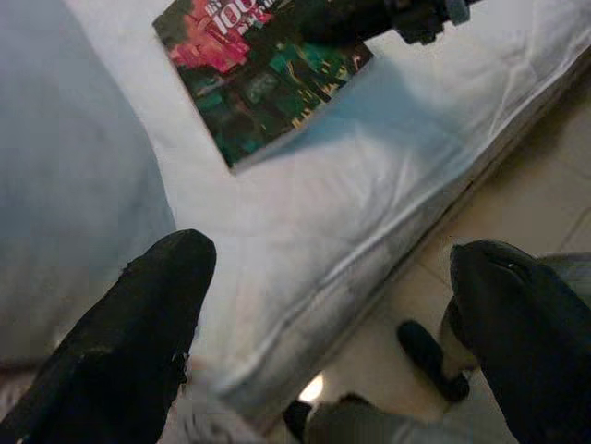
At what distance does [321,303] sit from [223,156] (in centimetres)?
17.1

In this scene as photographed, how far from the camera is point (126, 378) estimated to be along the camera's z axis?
0.062m

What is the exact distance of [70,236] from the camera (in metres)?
0.167

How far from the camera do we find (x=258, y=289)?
30.5cm

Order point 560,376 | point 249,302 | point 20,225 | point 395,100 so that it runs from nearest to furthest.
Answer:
point 560,376, point 20,225, point 249,302, point 395,100

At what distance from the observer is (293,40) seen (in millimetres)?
327

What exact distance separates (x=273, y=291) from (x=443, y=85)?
0.947ft

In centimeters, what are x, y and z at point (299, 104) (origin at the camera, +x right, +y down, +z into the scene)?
(0.2, -10.2, 32.4)

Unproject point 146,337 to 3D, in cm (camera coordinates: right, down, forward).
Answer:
(-2.7, 2.0, 6.7)

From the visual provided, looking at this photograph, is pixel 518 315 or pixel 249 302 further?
pixel 249 302

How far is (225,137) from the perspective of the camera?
331 millimetres

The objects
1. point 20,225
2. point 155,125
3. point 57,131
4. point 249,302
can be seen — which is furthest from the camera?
point 155,125

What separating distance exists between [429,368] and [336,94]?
71.9cm

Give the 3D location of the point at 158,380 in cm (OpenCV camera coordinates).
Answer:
(-2.6, 2.9, 7.0)

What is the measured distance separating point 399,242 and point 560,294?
0.383 metres

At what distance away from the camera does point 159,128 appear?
1.115 feet

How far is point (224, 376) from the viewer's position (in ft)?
0.929

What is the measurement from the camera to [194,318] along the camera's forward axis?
89mm

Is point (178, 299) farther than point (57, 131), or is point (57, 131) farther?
point (57, 131)

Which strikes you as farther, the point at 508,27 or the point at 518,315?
the point at 508,27

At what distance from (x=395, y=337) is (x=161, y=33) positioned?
761 millimetres

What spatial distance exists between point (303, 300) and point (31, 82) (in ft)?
0.814

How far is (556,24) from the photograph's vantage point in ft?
1.643
